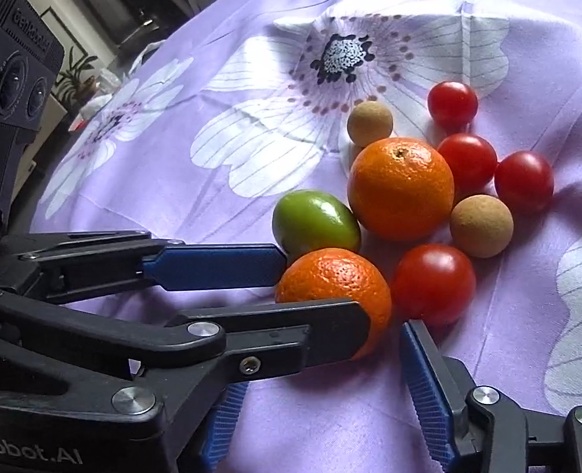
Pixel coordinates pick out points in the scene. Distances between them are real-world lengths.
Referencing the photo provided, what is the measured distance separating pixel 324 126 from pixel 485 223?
13.3 centimetres

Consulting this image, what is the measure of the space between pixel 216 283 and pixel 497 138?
0.156 metres

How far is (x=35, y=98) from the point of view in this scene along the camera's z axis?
0.342 ft

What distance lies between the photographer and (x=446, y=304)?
0.110 m

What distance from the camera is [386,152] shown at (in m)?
0.136

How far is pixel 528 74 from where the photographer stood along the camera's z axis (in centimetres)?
15.6

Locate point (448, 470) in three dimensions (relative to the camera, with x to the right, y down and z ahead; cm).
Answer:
(3.3, 5.2, 6.1)

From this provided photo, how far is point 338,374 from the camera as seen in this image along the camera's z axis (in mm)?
123

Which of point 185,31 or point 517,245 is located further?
point 185,31

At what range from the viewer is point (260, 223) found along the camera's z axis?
0.189 meters

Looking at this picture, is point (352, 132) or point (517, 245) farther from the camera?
point (352, 132)

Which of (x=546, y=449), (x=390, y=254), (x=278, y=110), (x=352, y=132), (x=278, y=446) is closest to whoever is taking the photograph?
(x=546, y=449)

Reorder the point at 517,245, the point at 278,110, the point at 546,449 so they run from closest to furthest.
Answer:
the point at 546,449 → the point at 517,245 → the point at 278,110

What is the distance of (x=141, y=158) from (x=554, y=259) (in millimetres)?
262

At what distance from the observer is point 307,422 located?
109 millimetres

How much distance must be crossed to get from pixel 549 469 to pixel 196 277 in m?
0.141

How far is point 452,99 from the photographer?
6.63 inches

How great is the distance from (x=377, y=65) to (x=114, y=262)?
203 millimetres

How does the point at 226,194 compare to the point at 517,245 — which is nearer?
the point at 517,245

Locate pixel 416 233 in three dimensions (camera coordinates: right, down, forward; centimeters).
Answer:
(5.0, -0.1, 13.7)

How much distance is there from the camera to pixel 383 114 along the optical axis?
184 mm

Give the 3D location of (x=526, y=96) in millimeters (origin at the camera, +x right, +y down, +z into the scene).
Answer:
(126, -78, 154)

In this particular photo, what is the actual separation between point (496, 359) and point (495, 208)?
58mm
